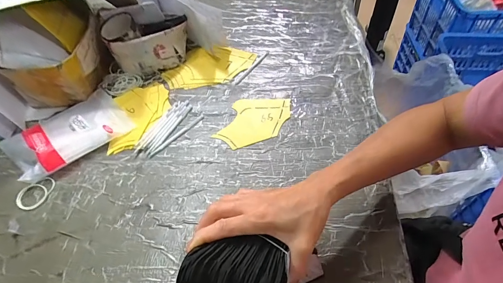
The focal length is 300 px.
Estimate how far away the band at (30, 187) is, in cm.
45.2
